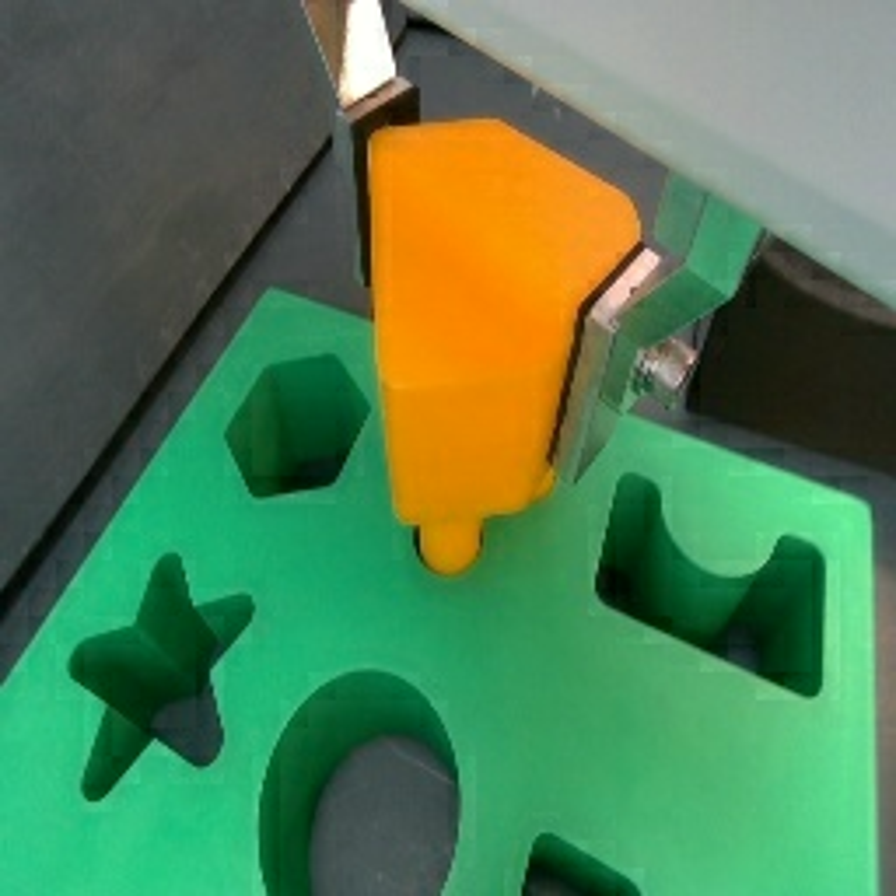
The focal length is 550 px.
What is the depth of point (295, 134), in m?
0.35
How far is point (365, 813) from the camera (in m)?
0.18
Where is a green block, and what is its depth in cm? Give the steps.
Location: (260, 579)
Opposite edges: (68, 594), (869, 594)
Apparent size = 869 - 68 = 801 px
True size ~ 24.3 cm
Depth = focal length * true size / apparent size = 550 * 24.3 / 801 = 16.7 cm
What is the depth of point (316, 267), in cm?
31.3
